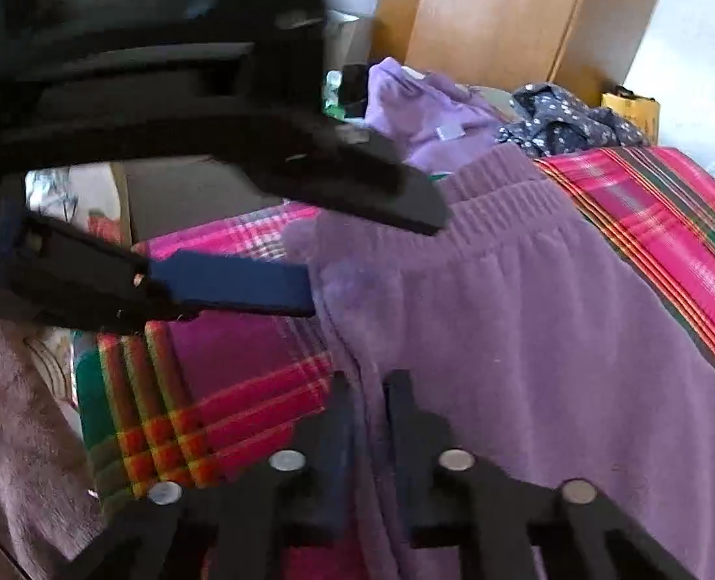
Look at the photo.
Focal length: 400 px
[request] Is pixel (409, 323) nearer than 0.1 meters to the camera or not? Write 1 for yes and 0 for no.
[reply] 0
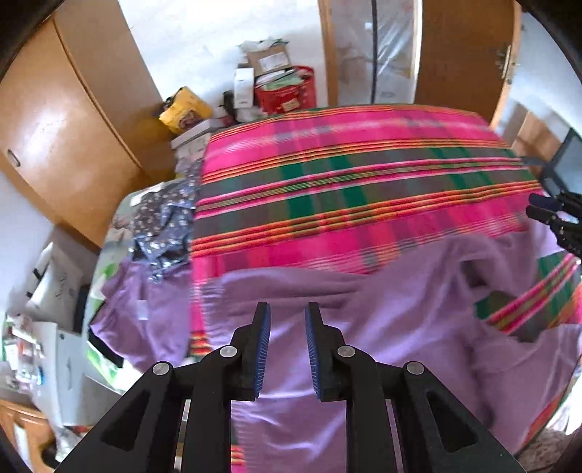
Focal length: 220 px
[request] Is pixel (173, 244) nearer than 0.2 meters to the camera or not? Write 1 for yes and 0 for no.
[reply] 0
